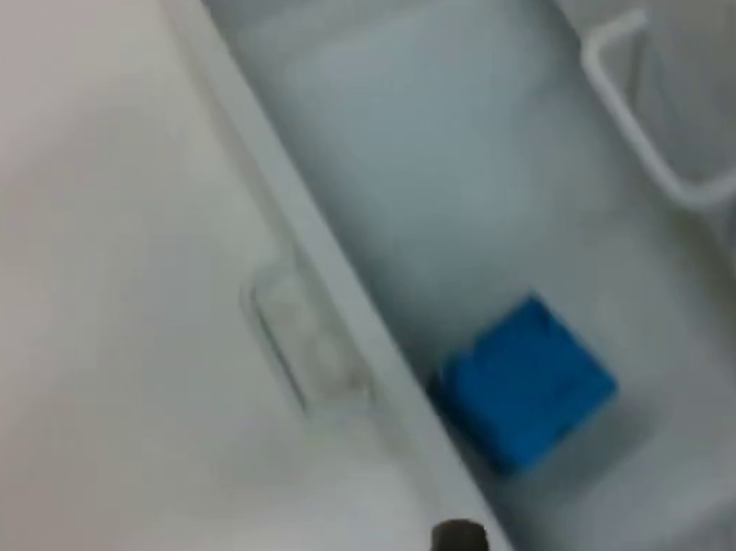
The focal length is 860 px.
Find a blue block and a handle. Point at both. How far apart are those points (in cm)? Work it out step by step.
Blue block: at (516, 392), depth ~ 31.5 cm
Handle: at (698, 197), depth ~ 27.3 cm
Offset in the image plane ~ 8.2 cm
Depth offset = 31.5 - 27.3 = 4.2 cm
Total distance = sqrt(offset in the image plane**2 + depth offset**2) = sqrt(8.2**2 + 4.2**2) = 9.2 cm
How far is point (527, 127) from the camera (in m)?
0.400
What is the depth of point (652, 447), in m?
0.384
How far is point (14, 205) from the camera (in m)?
0.378
